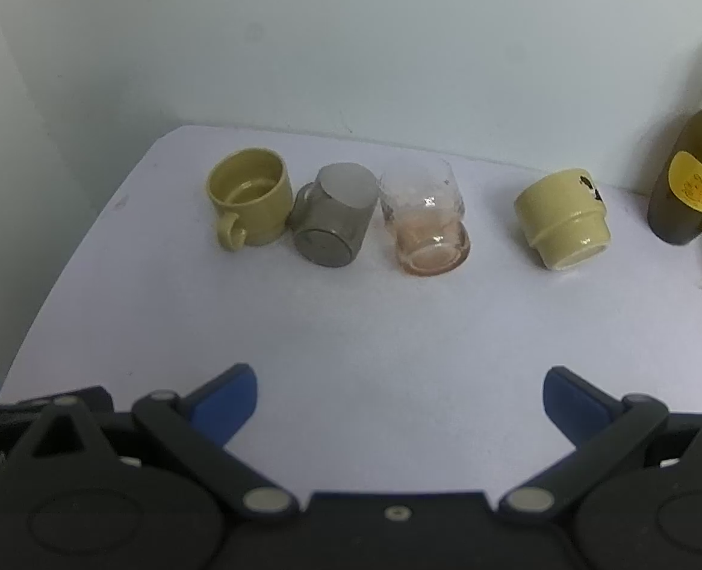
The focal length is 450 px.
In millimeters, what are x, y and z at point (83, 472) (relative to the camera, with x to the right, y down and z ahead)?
(-45, 31, 60)

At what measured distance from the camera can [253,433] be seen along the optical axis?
1.131 ft

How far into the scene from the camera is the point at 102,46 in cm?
49.3

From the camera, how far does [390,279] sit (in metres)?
0.421

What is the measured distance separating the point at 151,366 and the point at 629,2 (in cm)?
54.6

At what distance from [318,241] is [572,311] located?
244 mm

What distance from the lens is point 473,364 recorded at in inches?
14.25

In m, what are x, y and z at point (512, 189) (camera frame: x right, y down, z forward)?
(0.180, -0.108, 0.473)

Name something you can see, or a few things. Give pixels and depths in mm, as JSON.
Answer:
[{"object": "wall", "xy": [389, 24], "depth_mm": 380}]

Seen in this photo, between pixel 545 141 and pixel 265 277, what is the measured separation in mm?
327

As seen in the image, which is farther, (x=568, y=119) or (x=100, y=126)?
(x=100, y=126)

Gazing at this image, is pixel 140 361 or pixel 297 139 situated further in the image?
pixel 297 139

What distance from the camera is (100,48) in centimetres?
49.6

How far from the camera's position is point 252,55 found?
1.496ft

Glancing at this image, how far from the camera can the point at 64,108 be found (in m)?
0.619

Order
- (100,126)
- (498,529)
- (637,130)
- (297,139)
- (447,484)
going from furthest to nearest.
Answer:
(100,126) → (297,139) → (637,130) → (447,484) → (498,529)

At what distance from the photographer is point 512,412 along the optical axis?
0.332 metres

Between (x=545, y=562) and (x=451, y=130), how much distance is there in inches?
18.72
